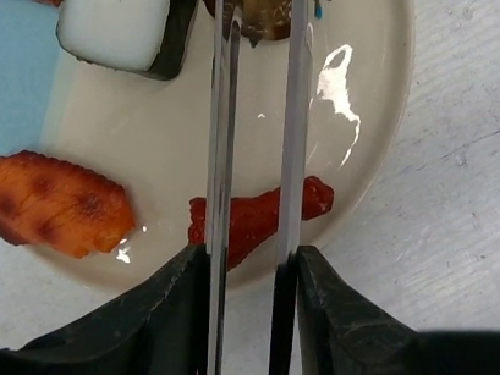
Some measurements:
**Could you tell me how far to the left or right the plate @ (x=12, y=93) is from the fingers in centimeters? A rough figure will do. Count right as positive.**
-11

**how far do the fingers have to go forward to get to the plate @ (x=12, y=93)
I need it in centimeters. A rough figure will do.**
9

**How close are the fingertips to the brown slice @ (x=39, y=199), distance-wise in centimeters? A rough figure will do.**
10

